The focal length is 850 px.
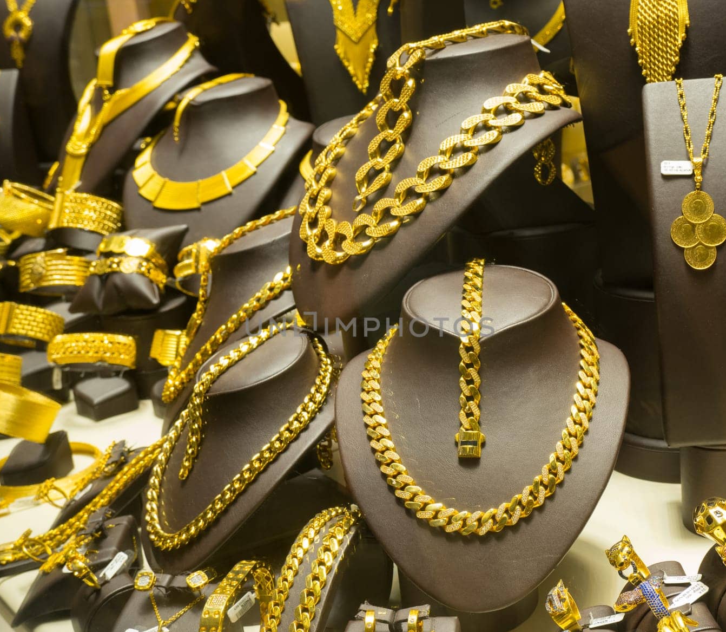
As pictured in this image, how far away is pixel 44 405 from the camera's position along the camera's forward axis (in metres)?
1.29

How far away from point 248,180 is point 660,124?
2.60 ft

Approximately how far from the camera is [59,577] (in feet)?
3.12

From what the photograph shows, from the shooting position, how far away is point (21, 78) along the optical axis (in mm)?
1961

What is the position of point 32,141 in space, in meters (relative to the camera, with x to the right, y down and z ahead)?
(-0.77, -0.41, 1.99)

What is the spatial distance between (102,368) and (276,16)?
2.57 ft

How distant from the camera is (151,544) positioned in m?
0.96

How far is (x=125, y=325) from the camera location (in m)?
1.46

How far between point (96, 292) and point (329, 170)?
57 centimetres

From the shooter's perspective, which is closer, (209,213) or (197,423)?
(197,423)

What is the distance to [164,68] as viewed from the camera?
1647mm

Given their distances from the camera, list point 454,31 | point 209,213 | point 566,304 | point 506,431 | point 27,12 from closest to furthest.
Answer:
point 506,431 → point 566,304 → point 454,31 → point 209,213 → point 27,12

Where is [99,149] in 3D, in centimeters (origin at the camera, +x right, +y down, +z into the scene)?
(-51, -32, 165)

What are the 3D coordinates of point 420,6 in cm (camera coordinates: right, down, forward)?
(8, -44, 121)

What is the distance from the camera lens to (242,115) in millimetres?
1524

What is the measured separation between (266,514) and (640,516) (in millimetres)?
438

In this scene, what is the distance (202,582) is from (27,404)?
0.58 m

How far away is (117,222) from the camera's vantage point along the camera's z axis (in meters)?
1.60

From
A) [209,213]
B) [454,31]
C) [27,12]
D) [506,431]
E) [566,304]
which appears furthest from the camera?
[27,12]

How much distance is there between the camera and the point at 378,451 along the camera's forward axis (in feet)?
2.64

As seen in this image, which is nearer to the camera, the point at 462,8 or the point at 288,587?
the point at 288,587

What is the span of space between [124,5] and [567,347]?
1373 mm

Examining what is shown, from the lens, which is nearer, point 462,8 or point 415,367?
point 415,367
